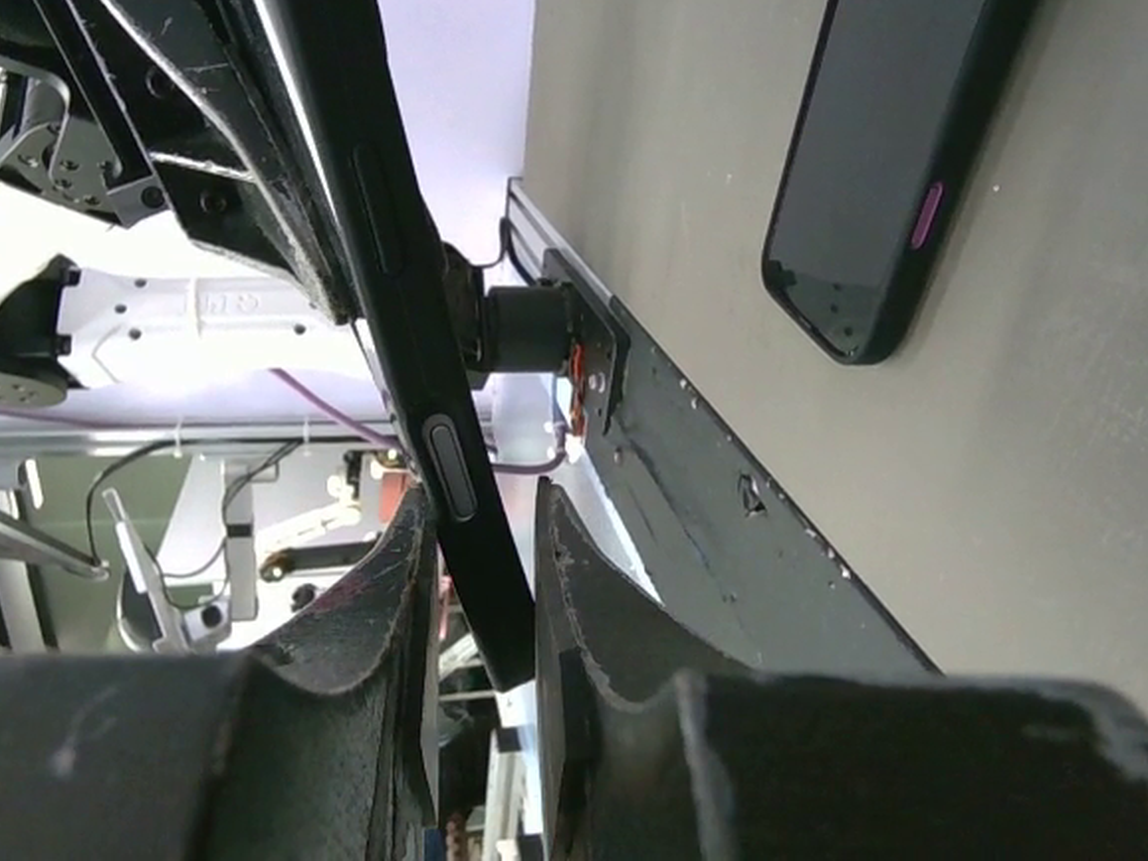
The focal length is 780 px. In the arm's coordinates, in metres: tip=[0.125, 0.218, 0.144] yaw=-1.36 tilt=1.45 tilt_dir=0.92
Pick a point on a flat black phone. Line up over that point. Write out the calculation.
Flat black phone: at (905, 129)
Spot straight below the gripper: (1093, 482)
Offset right in the image ≈ -0.047 m
Offset up in the image ≈ 0.093 m
Image right, in the arm's axes = (cos(yaw), sin(yaw)) = (cos(-1.36), sin(-1.36)) = (0.209, -0.978)
Image up, in the arm's axes = (-sin(yaw), cos(yaw)) = (0.978, 0.209)
Move = offset right * image right + offset up * image up = -0.047 * (0.209, -0.978) + 0.093 * (0.978, 0.209) = (0.081, 0.065) m
Target = tip + move = (0.125, 0.218) + (0.081, 0.065) = (0.206, 0.283) m
Length of the move = sqrt(0.081^2 + 0.065^2) = 0.104 m
Already lined up (within 0.02 m)? 0.104 >= 0.02, so no
